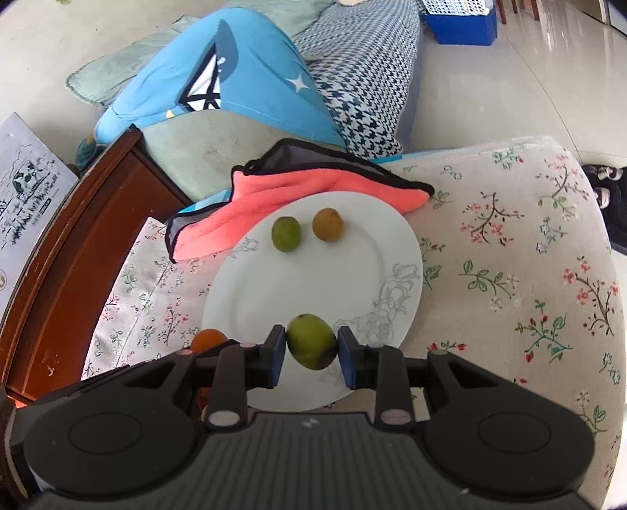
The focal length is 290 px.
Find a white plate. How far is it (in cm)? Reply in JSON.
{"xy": [266, 290], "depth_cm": 26.4}
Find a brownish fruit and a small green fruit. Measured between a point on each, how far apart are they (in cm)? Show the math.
Brownish fruit: at (328, 224), depth ~ 24.6 cm
Small green fruit: at (285, 234), depth ~ 26.4 cm
Gap across the image ~ 3.8 cm
Depth gap = 26.4 - 24.6 = 1.8 cm
Straight-line distance = sqrt(gap across the image**2 + depth gap**2) = sqrt(3.8**2 + 1.8**2) = 4.2 cm
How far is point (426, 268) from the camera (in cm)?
20.7
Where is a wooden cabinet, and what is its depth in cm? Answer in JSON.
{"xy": [86, 243], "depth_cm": 34.2}
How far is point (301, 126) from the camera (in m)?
0.316
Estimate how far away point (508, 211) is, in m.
0.195
